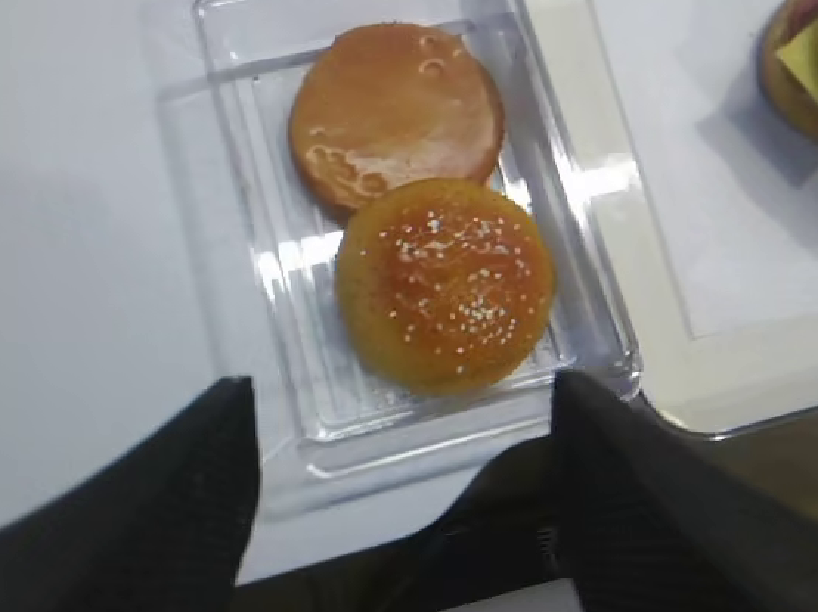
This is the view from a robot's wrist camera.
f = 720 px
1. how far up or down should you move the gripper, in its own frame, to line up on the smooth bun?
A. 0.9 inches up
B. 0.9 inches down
A. 0.9 inches up
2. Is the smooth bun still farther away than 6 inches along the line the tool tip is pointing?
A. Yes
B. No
A. Yes
